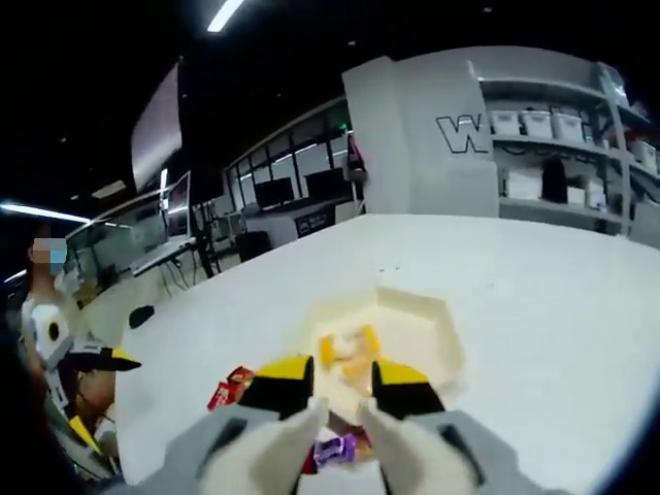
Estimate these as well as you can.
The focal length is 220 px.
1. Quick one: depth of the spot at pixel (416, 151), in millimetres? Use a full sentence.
The range from the camera to the spot at pixel (416, 151) is 2177 mm.
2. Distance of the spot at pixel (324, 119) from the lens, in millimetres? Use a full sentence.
The camera sees the spot at pixel (324, 119) at a depth of 3130 mm.
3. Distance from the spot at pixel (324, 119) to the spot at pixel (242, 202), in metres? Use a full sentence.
The segment joining the spot at pixel (242, 202) and the spot at pixel (324, 119) has a length of 2.886 m.
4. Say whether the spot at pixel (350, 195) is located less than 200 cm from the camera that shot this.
no
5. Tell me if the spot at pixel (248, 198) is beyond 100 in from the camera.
yes
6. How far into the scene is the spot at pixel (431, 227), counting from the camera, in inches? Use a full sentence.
Seen from the camera, the spot at pixel (431, 227) lies at a depth of 28.7 in.
